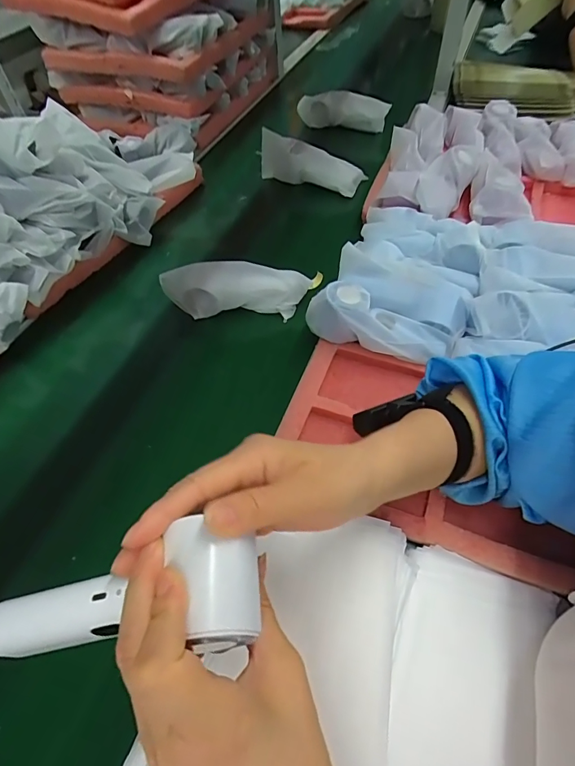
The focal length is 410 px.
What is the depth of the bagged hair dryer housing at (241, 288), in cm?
56.4
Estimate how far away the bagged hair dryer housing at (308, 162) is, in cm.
75.2
